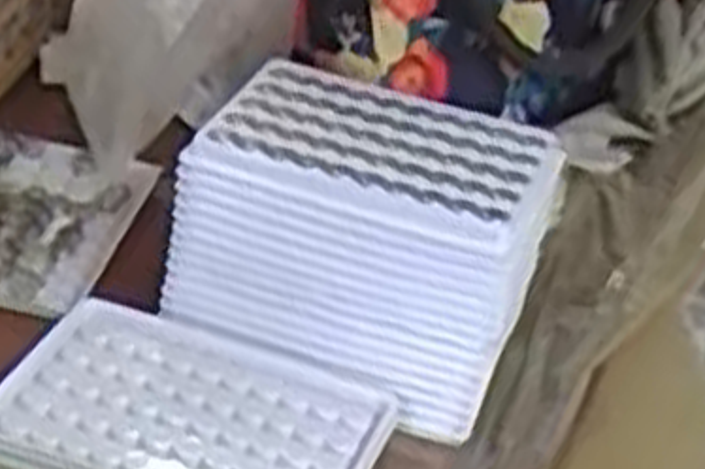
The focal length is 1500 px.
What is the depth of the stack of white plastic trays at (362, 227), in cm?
57.9
